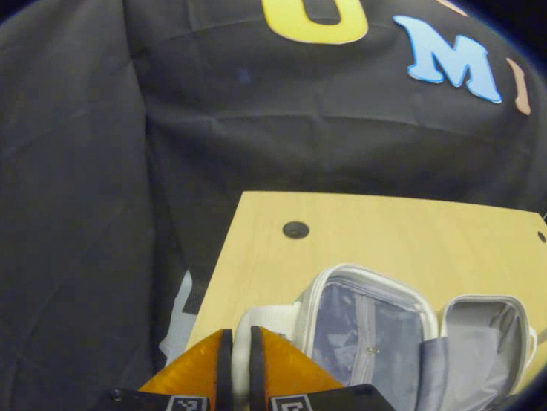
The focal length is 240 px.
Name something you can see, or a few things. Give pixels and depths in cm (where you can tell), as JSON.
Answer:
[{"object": "suitcase", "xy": [397, 337]}, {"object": "wooden table", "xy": [397, 227], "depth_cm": 54.8}]

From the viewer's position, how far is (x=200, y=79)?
0.743 meters

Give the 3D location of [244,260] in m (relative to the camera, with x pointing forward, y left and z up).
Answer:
(0.480, 0.059, -0.130)

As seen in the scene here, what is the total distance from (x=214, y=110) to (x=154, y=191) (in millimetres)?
473

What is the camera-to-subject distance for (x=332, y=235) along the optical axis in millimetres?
537

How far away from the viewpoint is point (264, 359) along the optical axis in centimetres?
9.8

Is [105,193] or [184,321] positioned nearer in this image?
[105,193]

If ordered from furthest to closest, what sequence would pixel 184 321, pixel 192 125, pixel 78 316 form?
pixel 184 321 → pixel 192 125 → pixel 78 316

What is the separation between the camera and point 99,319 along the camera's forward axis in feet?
1.830

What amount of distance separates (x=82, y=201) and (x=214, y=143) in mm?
544

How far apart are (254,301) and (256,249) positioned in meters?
0.145

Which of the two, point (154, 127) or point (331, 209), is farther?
point (154, 127)

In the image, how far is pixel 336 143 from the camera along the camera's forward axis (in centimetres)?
81.2

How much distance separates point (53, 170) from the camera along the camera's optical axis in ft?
1.475

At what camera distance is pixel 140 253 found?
82.6 centimetres

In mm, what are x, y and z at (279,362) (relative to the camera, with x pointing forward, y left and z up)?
(95, -6, -88)

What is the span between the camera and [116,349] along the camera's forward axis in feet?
1.931

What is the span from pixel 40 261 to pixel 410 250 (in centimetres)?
94.7
